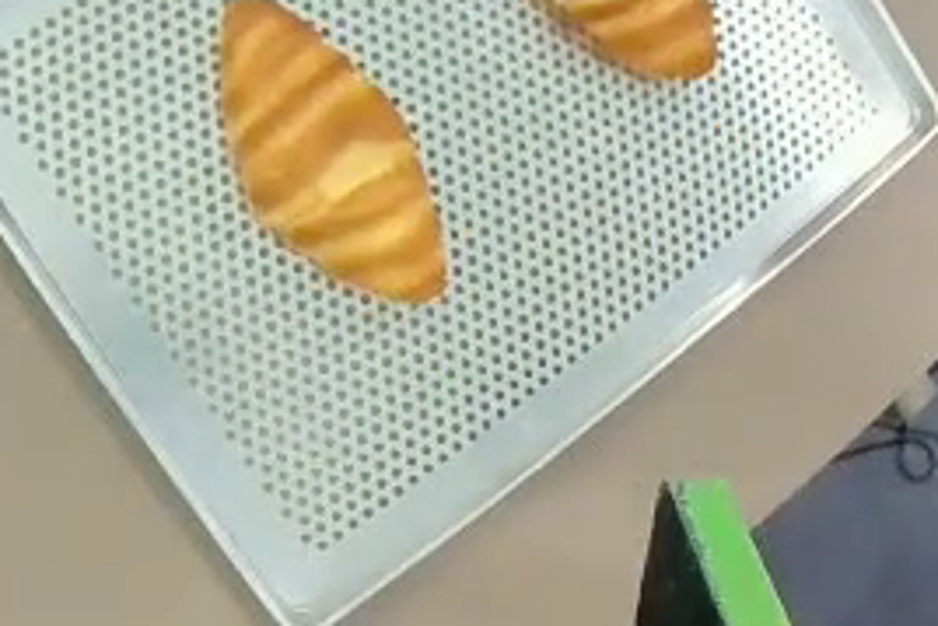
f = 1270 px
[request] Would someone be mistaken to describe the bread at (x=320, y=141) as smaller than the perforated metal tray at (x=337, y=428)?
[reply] no
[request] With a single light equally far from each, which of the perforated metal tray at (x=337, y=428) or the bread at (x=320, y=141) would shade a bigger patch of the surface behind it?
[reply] the perforated metal tray
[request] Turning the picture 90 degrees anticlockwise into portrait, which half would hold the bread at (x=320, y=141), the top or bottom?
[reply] bottom
